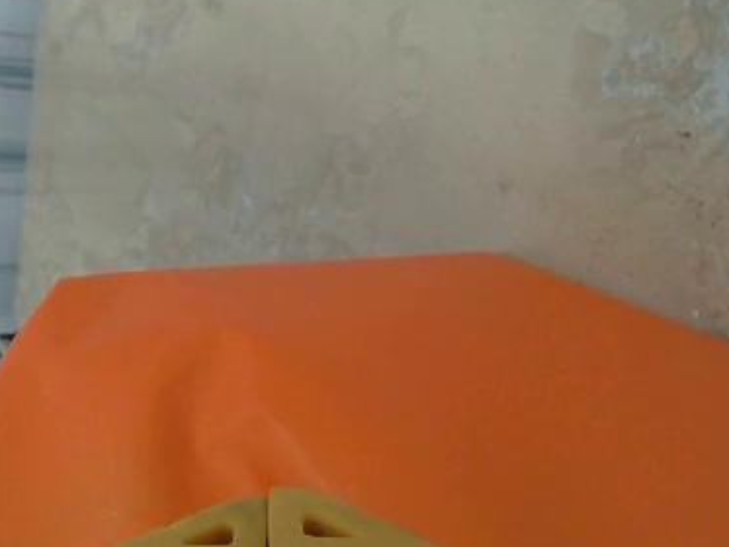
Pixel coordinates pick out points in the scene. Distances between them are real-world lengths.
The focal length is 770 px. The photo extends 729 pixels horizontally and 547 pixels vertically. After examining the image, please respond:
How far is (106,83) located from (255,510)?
0.462 m

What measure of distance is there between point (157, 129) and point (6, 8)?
27.2 cm

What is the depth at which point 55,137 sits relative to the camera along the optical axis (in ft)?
1.863

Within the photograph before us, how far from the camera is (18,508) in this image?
11.2cm

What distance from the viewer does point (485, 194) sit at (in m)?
0.266

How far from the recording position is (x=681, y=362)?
0.621 feet

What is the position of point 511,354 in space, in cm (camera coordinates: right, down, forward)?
(3.2, 1.8, 17.4)

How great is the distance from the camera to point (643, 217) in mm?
226

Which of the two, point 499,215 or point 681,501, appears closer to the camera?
point 681,501

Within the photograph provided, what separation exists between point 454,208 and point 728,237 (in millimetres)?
92

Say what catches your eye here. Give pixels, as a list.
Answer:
- paper [470,395]

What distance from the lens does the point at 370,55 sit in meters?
0.304

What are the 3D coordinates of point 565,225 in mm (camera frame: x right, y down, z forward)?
(61, -15, 244)

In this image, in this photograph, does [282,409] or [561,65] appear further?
[561,65]

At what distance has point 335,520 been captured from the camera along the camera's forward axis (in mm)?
84

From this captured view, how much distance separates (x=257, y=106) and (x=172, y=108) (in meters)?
0.085

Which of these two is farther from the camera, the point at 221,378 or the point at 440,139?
the point at 440,139

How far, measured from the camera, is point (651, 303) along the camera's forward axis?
22.6 cm
